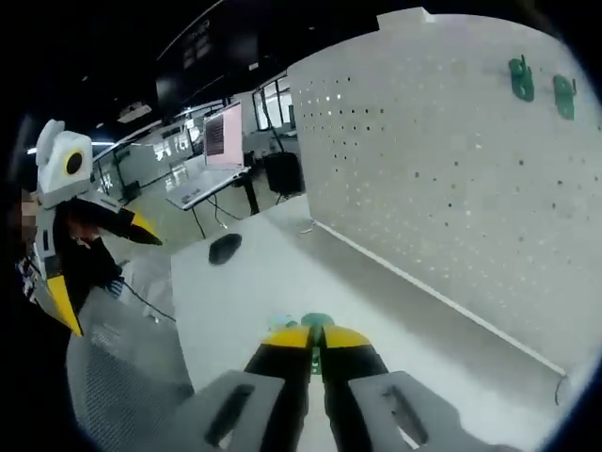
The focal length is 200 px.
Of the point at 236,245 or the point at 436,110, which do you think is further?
the point at 236,245

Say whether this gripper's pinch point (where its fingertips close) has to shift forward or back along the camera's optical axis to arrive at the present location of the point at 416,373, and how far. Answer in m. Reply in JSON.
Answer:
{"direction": "forward", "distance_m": 0.049}

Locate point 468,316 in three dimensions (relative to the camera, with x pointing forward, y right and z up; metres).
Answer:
(0.216, 0.239, -0.132)

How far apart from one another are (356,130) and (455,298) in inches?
11.65

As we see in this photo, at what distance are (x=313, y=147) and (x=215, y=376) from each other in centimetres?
42.5

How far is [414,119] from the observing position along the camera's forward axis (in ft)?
0.608

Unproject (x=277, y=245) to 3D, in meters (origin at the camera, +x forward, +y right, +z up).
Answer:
(0.444, -0.080, -0.032)

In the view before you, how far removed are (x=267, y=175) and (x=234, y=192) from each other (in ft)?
2.735

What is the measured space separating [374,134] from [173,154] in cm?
675.6

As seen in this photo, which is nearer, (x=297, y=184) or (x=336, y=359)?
(x=336, y=359)

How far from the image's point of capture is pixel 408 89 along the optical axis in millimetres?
168

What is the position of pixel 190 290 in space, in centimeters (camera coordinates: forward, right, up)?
(34.5, -25.7, -12.4)

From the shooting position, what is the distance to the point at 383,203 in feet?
0.954

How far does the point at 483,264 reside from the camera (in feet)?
0.591

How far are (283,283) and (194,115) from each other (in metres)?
6.848

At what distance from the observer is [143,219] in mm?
170

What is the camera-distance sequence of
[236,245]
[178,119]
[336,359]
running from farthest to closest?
[178,119], [236,245], [336,359]

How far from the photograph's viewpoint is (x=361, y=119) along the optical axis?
24.6cm

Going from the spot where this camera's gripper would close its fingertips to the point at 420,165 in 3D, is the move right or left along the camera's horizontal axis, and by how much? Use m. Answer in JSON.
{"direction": "right", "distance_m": 0.120}

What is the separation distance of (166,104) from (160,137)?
19.643 feet

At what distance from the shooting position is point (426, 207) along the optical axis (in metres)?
0.229

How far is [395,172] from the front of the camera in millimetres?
247

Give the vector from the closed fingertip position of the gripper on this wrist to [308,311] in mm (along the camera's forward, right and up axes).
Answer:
(162, -18, -68)

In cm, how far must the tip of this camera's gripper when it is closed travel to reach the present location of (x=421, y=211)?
19.1

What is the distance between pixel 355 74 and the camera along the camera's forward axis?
21.0cm

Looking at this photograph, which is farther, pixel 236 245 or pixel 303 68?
pixel 236 245

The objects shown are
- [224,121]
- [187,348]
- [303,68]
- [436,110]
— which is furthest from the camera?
[224,121]
